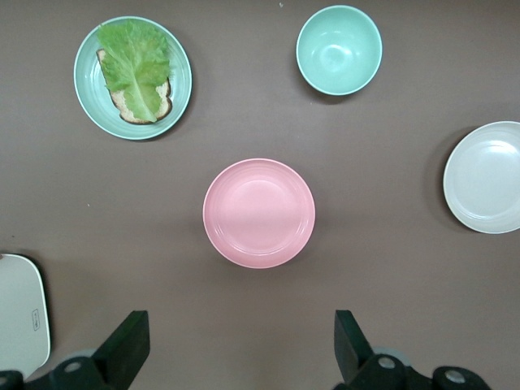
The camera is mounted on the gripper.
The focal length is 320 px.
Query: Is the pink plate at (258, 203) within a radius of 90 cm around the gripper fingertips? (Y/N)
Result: Y
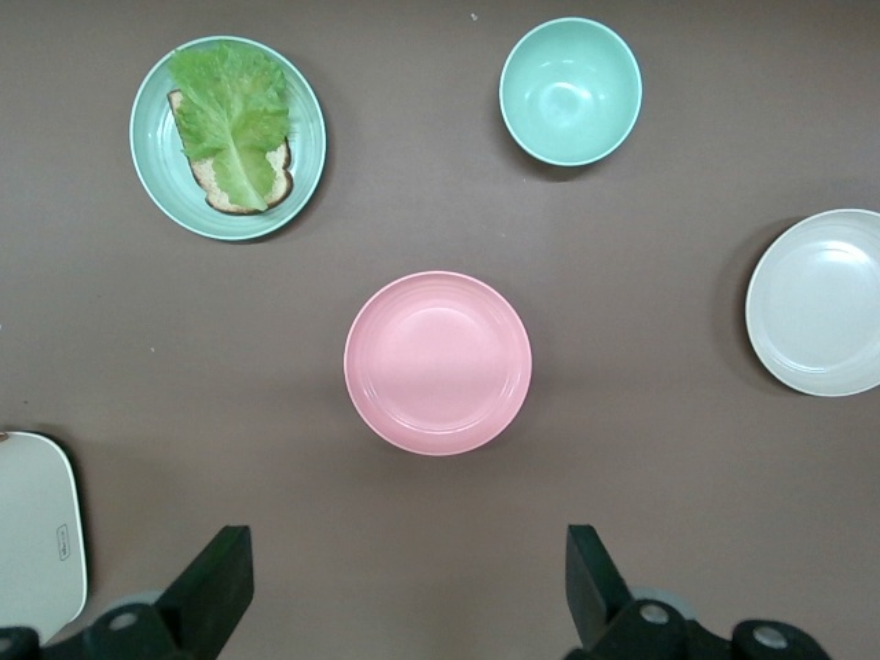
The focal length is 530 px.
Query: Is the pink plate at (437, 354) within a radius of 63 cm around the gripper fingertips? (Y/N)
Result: Y
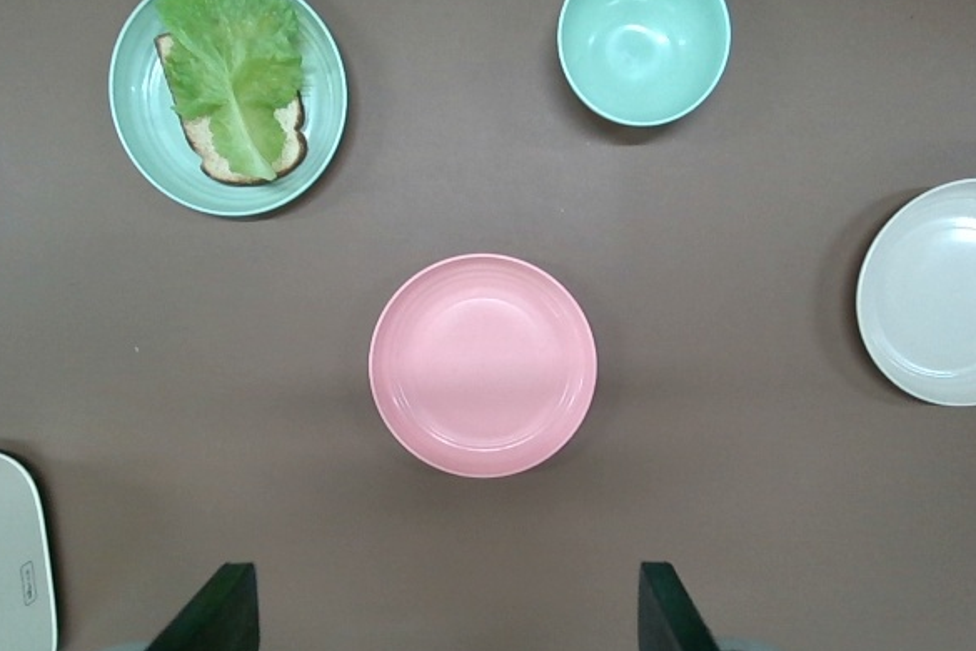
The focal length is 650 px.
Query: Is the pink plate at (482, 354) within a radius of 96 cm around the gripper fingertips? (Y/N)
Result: Y
